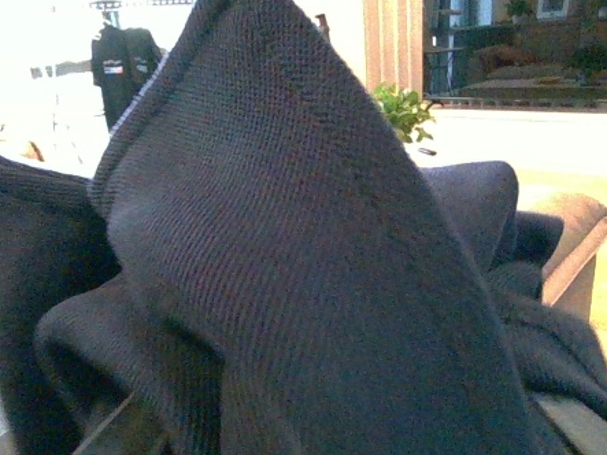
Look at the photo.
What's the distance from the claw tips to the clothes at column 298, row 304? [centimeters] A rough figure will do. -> 4
